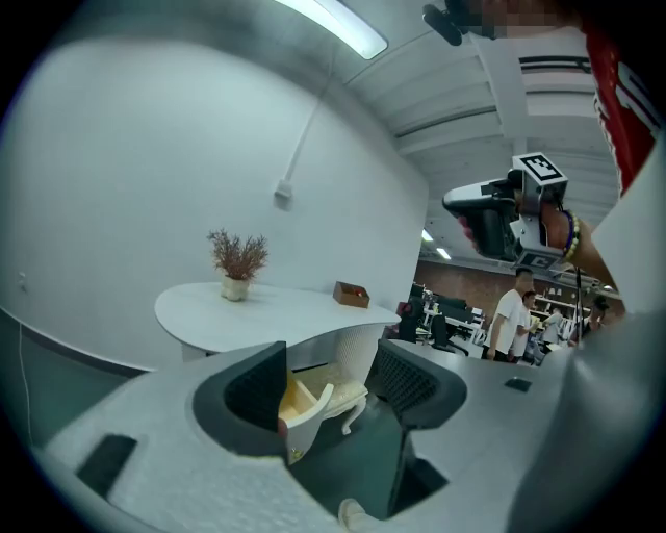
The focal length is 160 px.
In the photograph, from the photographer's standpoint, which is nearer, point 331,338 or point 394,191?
point 331,338

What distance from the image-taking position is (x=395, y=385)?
0.072 m

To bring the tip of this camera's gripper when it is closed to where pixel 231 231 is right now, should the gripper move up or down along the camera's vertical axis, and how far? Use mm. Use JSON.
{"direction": "up", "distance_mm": 233}

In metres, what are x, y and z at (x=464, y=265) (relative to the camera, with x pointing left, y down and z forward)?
(-4.528, 0.033, 4.450)

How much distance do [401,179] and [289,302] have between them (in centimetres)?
177.0

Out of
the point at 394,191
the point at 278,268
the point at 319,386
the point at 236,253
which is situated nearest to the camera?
the point at 236,253

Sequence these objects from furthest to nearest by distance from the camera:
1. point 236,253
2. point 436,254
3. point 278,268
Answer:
point 436,254
point 278,268
point 236,253

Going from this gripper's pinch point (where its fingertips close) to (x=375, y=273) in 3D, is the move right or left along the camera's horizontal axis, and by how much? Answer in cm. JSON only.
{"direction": "right", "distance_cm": 41.5}

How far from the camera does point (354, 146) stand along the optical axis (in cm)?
114.5

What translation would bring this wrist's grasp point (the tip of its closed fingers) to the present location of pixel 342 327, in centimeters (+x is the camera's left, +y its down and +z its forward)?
(-3.2, 18.5, 46.3)

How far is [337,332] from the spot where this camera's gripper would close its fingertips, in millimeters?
929

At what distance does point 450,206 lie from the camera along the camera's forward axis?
207 mm

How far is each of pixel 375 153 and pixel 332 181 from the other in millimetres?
661

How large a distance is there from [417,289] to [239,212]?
13.597 ft

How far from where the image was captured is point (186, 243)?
0.617 metres

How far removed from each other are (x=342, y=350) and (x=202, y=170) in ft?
4.199

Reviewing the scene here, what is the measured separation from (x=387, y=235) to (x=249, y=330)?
150.7 cm

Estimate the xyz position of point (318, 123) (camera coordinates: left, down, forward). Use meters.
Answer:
(0.100, -1.052, 0.927)

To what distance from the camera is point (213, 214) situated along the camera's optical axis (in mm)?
680

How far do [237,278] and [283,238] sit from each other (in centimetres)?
46.3

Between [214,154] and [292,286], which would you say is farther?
[292,286]

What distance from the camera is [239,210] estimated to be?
0.757 metres

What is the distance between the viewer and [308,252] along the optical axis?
1.051 meters

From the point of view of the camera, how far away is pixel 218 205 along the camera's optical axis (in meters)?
0.684

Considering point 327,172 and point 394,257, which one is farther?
point 394,257

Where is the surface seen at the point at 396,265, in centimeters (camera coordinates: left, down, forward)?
(-75.1, 1.1, 175.0)

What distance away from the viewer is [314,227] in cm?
105.0
